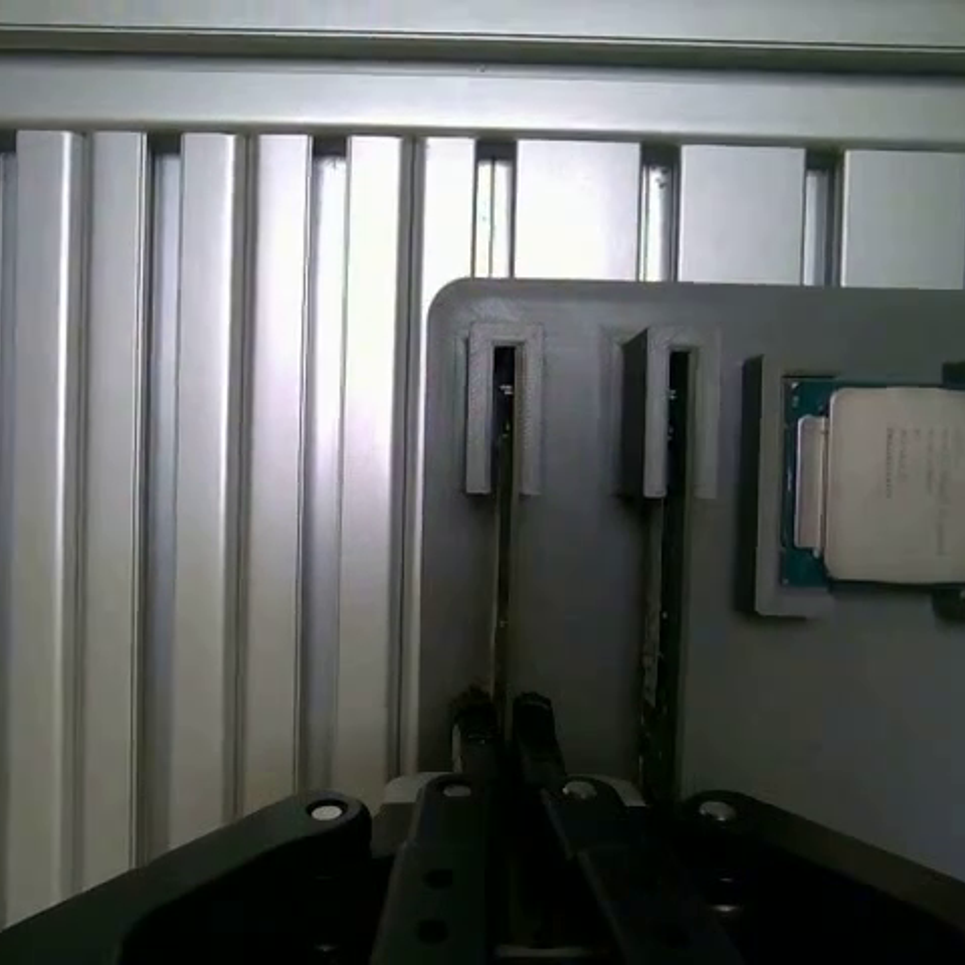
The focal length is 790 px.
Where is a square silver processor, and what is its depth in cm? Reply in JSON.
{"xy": [911, 453], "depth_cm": 17.0}
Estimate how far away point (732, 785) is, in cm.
18.5
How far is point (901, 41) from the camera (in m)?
0.186
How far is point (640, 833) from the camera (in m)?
0.093
